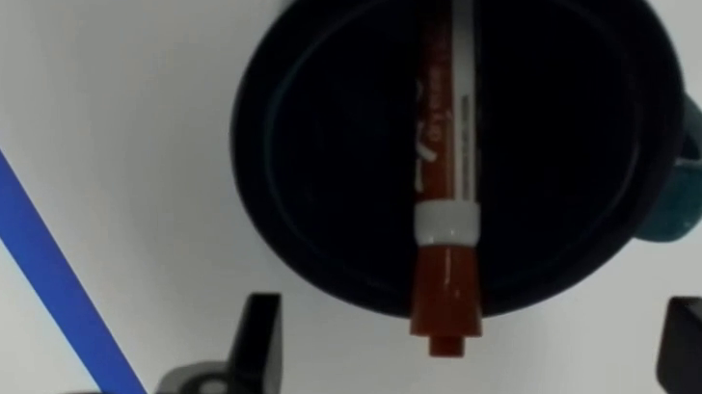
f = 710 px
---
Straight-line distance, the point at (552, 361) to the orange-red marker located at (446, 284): 17.8 cm.
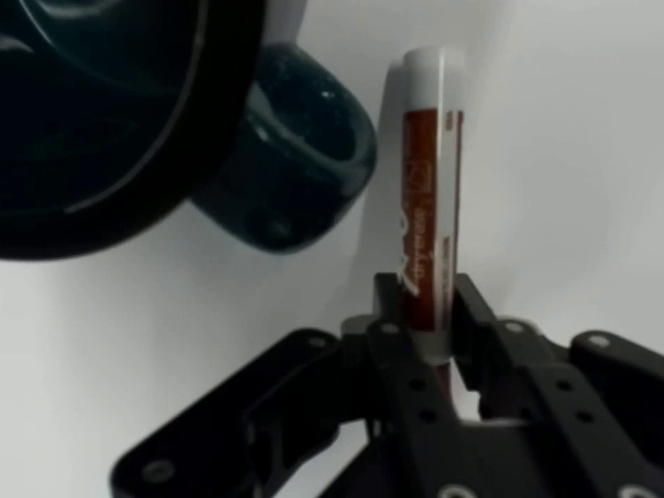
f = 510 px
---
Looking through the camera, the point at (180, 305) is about 20.9 cm away.
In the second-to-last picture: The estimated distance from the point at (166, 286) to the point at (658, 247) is 20.8 cm.
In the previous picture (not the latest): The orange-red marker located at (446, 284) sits 17.4 cm from the camera.
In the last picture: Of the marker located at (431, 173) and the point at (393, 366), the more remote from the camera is the marker located at (431, 173).
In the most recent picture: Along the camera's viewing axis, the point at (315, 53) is 15.5 cm out.
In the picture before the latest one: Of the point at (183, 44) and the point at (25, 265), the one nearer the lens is the point at (183, 44).
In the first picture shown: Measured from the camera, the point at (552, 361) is 32.8 cm away.
